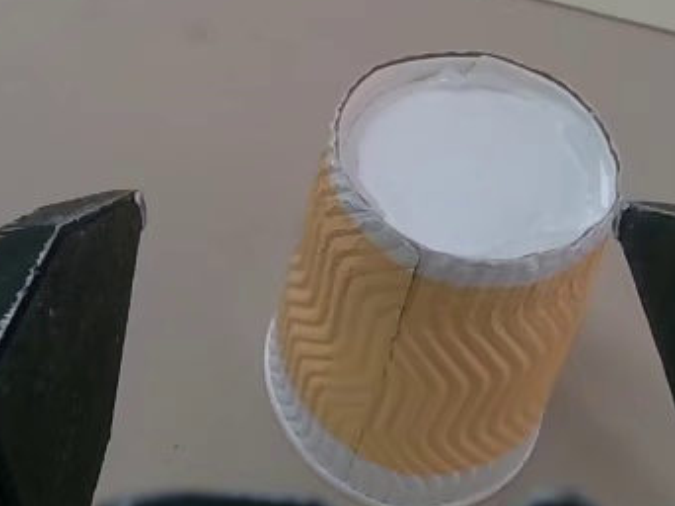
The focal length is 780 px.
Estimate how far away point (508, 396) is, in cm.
15.1
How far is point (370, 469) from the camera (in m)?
0.17
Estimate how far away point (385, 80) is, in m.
0.15
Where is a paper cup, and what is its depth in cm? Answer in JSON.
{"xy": [462, 200], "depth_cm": 13.7}
